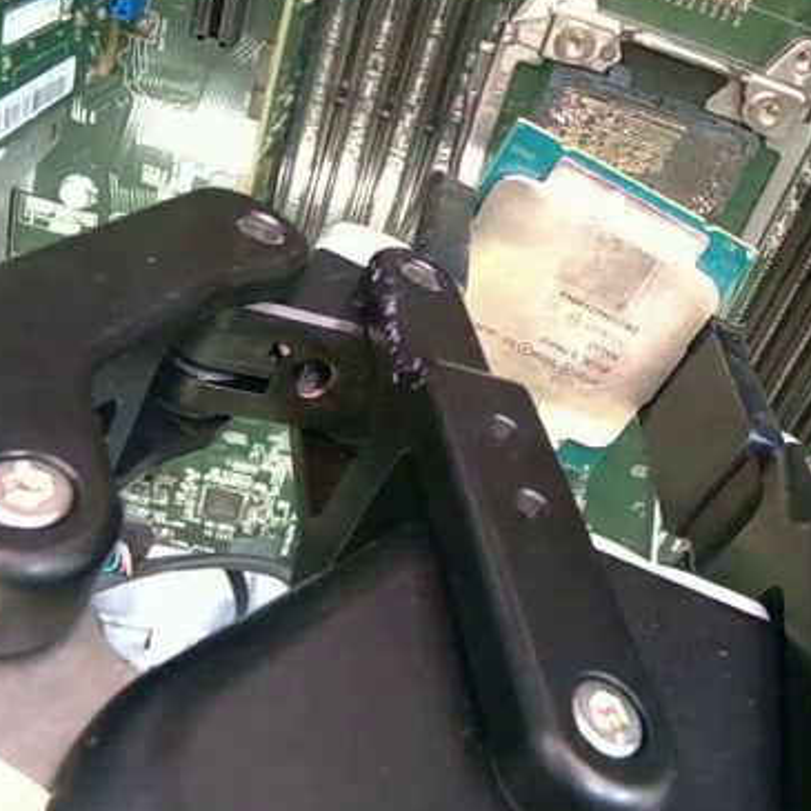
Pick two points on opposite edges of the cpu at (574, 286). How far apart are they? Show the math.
Physical size ≈ 4.3 cm
Opposite edges: (478, 208), (674, 368)
Apparent size = √((674 − 478)² + (368 − 208)²) = 253 px
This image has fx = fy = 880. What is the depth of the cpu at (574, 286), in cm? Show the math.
Distance = focal length × physical size ÷ apparent size = 880 × 4.3 ÷ 253 = 15.0 cm
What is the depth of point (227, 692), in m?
0.057
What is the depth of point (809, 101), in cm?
20.0
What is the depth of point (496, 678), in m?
0.063
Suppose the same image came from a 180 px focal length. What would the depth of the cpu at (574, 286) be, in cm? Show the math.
Distance = focal length × physical size ÷ apparent size = 180 × 4.3 ÷ 253 = 3.1 cm
